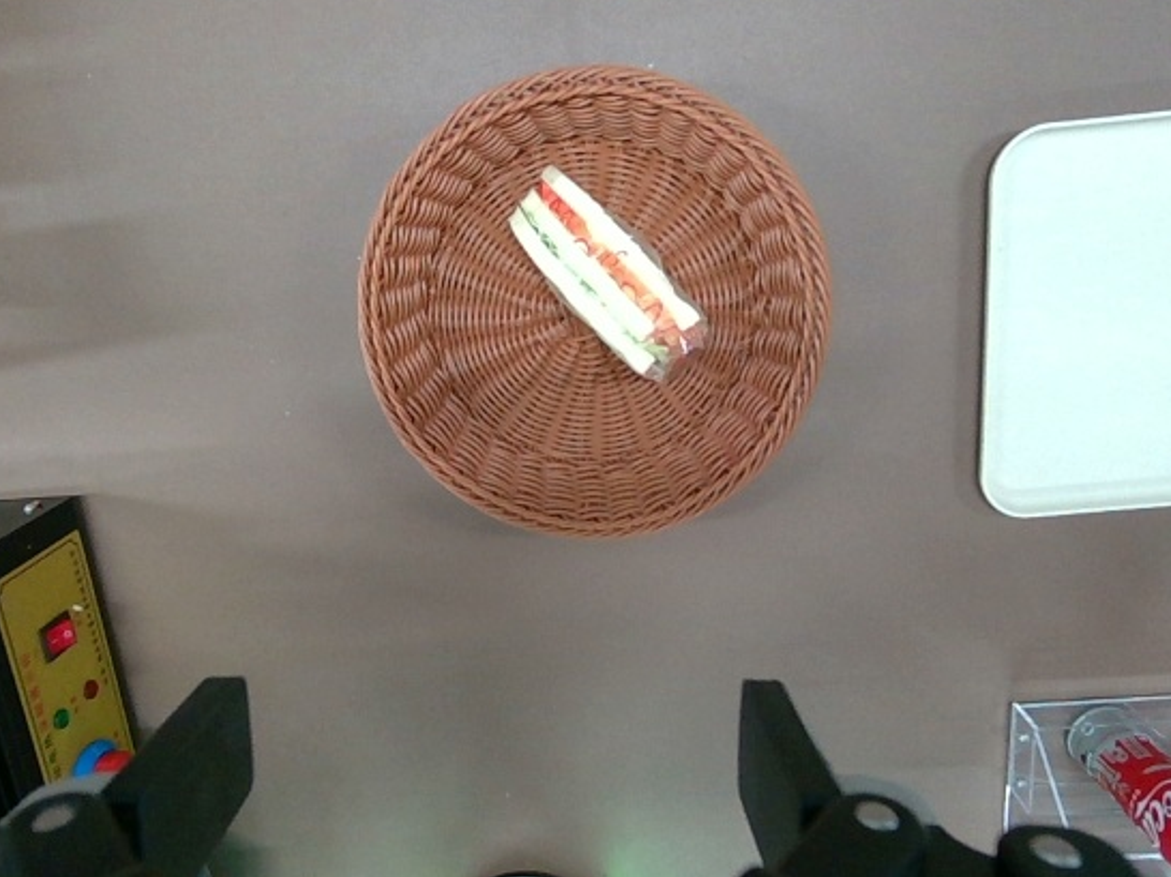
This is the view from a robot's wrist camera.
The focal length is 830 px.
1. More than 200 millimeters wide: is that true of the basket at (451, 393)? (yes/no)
yes
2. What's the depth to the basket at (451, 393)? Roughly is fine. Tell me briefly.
I'd say 576 millimeters.
